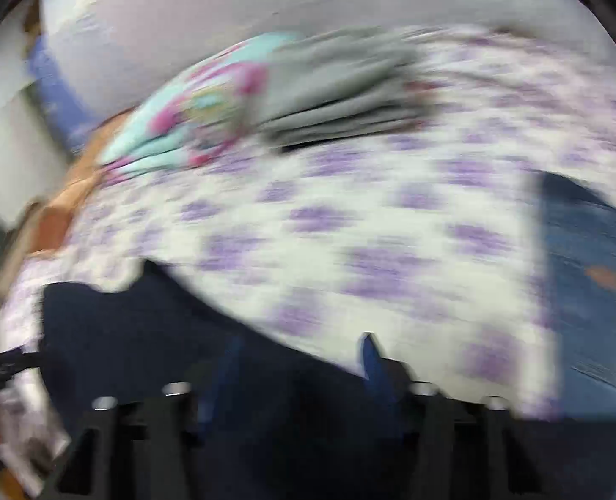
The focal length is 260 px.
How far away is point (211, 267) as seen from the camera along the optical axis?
0.263m

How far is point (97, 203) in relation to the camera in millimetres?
484

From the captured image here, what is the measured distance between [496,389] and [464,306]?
2.70 inches

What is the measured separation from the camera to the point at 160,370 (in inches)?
7.11

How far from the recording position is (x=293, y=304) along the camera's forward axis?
21.4 centimetres

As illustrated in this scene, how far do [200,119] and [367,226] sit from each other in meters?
0.278

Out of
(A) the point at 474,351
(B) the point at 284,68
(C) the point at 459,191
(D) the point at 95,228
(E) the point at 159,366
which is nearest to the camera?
(A) the point at 474,351

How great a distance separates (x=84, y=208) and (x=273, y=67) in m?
0.584

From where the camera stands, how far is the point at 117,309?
0.772ft

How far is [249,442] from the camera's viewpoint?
0.135 meters

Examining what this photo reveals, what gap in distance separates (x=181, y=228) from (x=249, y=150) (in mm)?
159

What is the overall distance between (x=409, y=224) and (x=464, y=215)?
0.057m

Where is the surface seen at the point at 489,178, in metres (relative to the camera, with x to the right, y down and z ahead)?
(0.197, -0.081, 0.226)

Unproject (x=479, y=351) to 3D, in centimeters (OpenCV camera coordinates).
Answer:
(12.3, 6.9, 14.5)

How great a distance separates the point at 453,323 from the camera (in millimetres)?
164

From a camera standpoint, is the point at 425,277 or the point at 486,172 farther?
the point at 486,172

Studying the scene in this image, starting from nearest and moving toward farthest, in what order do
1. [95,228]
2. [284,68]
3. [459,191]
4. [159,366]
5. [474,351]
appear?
[474,351] → [159,366] → [459,191] → [284,68] → [95,228]

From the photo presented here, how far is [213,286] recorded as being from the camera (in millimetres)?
248

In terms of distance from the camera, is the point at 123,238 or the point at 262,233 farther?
the point at 123,238

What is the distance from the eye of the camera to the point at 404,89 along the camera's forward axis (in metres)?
0.250

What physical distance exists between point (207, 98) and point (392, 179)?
0.298m

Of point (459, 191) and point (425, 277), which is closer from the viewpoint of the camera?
point (425, 277)

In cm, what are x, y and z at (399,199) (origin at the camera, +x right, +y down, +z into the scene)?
(9.1, -5.1, 24.5)
